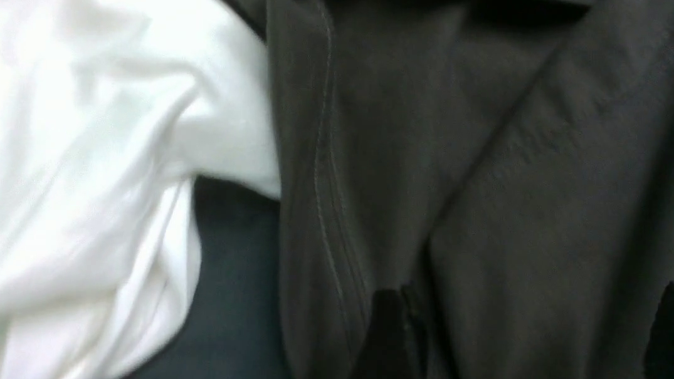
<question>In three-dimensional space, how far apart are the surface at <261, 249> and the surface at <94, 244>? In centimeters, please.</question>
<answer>~4.8cm</answer>
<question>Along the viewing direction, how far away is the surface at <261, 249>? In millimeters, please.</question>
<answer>~167mm</answer>
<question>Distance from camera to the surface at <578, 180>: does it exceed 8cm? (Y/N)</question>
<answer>Y</answer>
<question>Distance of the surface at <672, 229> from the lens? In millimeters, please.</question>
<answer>~190mm</answer>
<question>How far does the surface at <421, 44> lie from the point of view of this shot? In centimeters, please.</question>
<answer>~18.7cm</answer>
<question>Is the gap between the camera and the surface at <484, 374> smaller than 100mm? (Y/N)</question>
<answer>N</answer>
